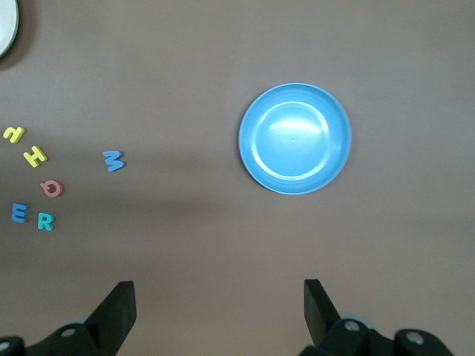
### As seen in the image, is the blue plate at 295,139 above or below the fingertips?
The blue plate at 295,139 appears above the fingertips in the image.

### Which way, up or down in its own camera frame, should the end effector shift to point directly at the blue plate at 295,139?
Up, in the camera frame.

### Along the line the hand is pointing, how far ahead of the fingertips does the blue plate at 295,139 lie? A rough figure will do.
Approx. 0.38 meters.

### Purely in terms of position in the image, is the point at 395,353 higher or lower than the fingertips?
The point at 395,353 is lower in the image.

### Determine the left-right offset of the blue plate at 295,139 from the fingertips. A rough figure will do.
About 0.12 meters to the right.

